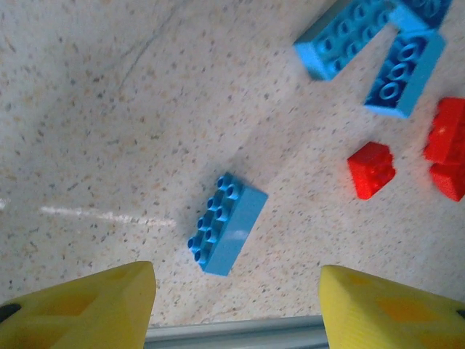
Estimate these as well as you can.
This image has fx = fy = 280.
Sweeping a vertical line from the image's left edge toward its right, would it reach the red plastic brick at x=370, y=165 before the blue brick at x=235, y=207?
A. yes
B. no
B. no
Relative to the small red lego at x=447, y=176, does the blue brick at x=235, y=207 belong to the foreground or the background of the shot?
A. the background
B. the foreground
B. the foreground
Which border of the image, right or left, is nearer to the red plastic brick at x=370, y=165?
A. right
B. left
A. right
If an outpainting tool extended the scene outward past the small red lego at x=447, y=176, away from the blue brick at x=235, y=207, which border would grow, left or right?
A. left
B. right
B. right
